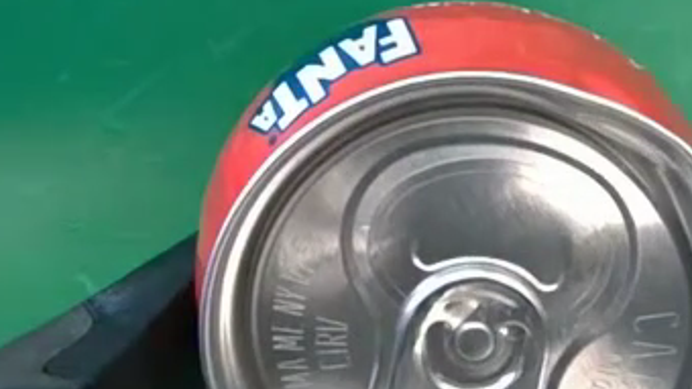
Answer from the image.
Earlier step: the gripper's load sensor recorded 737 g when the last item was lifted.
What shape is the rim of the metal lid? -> round
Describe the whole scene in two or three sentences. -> A reddish-orange Fanta can with a silver metal lid is seen close up from above, against a plain green surface. A dark object, probably part of the gripper, reaches in from the lower left toward the can.
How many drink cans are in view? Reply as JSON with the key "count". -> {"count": 1}
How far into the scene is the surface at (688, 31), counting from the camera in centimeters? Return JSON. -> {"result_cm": 17.9}
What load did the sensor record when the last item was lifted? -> 737 g
